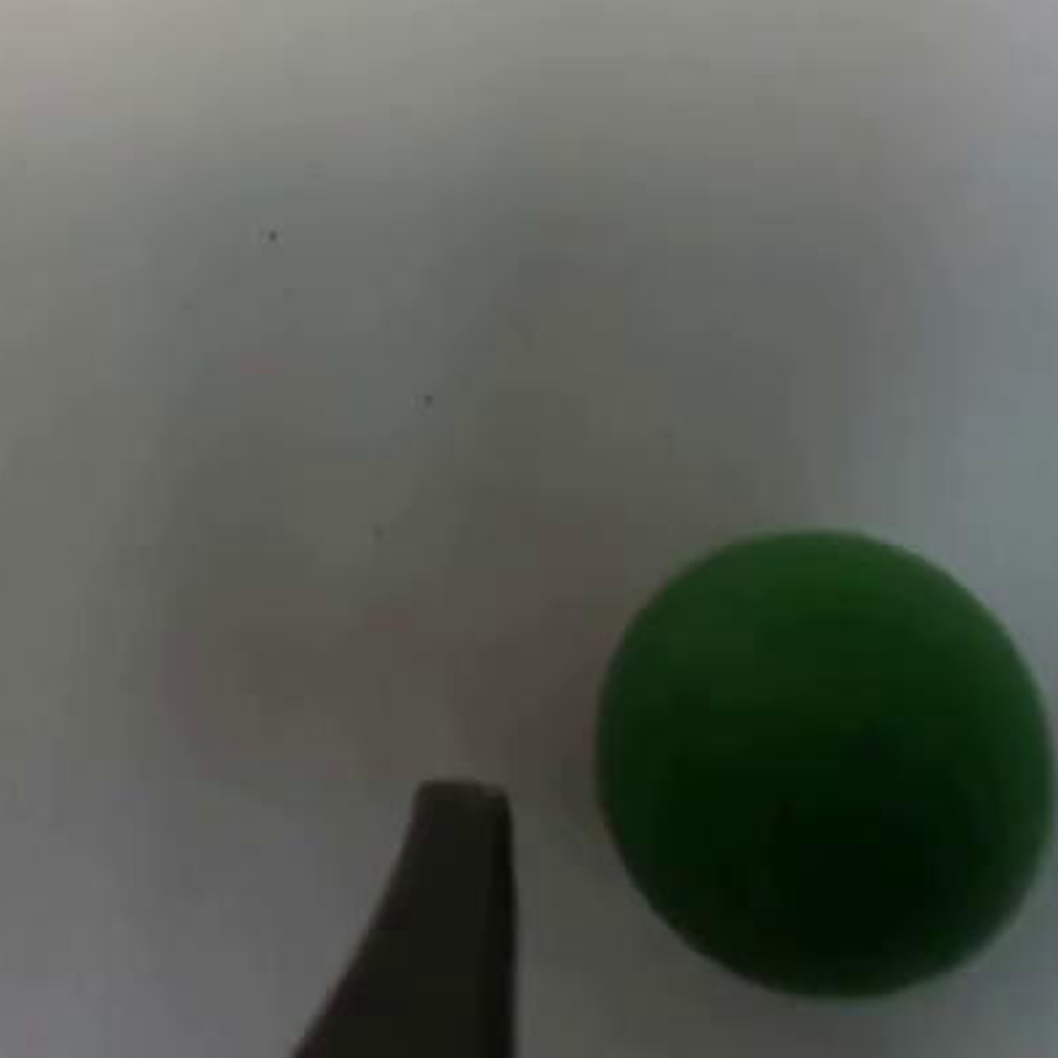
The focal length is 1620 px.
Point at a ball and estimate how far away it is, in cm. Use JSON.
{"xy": [818, 768], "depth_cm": 15.0}
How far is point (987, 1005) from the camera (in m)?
0.178
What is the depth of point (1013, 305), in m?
0.185
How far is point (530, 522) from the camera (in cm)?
18.8
